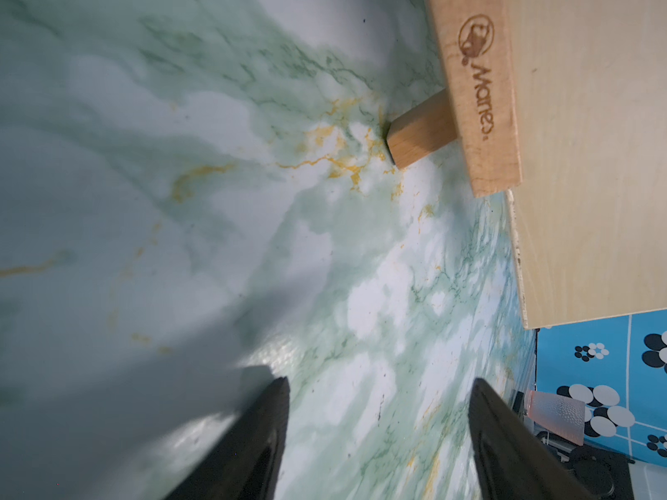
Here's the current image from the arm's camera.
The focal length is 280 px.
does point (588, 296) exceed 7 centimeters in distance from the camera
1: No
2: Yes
2
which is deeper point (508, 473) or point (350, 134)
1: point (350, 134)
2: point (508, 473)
1
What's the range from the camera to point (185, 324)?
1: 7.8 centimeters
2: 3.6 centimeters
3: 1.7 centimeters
1
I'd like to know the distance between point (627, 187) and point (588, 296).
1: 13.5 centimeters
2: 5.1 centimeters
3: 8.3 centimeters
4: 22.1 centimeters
3
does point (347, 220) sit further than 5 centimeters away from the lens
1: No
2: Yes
2
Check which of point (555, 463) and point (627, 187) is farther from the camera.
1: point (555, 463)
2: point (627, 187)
2
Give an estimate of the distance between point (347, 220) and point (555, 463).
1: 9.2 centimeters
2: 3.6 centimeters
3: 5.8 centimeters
1
